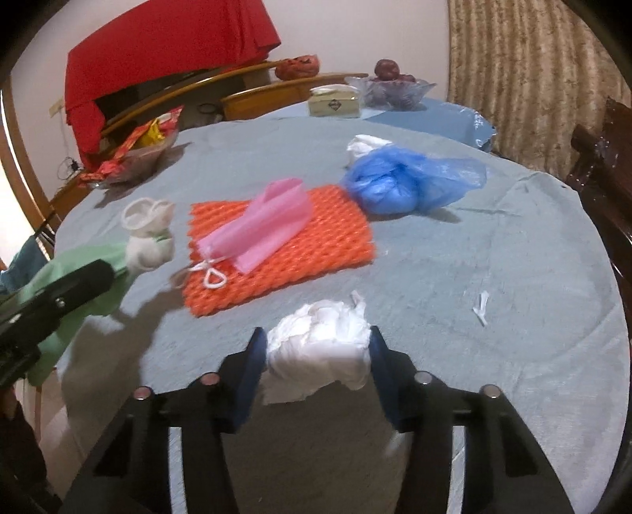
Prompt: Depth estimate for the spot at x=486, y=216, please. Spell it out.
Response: nineteen centimetres

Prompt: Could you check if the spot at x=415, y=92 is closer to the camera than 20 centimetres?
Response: no

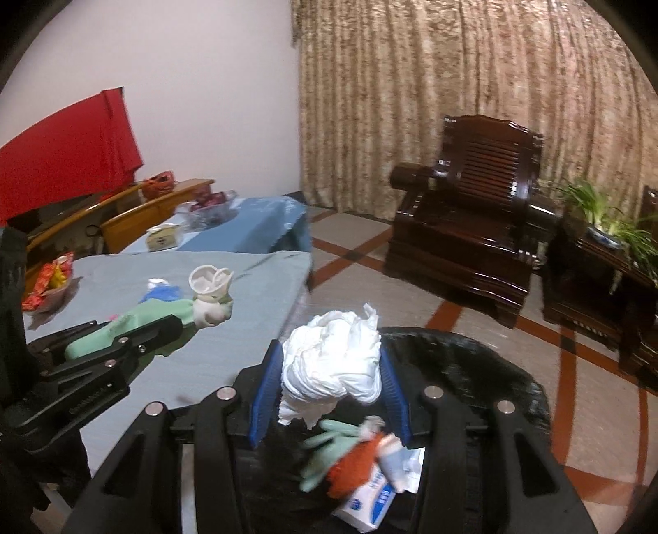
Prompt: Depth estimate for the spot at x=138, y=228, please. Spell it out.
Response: one hundred seventeen centimetres

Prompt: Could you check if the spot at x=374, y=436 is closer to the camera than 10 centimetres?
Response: no

